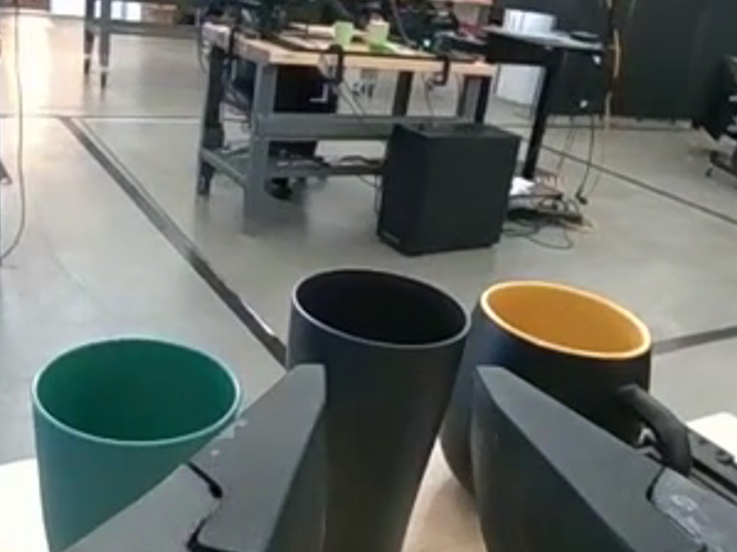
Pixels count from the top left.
At what distance from the camera does pixel <378, 57> appear (centimetres)?
367
Distance from camera to pixel <651, 161>: does it exceed 1000 cm? Answer yes or no.
no
Could you estimate how far pixel <299, 255> is from the camera (centimetres)?
372
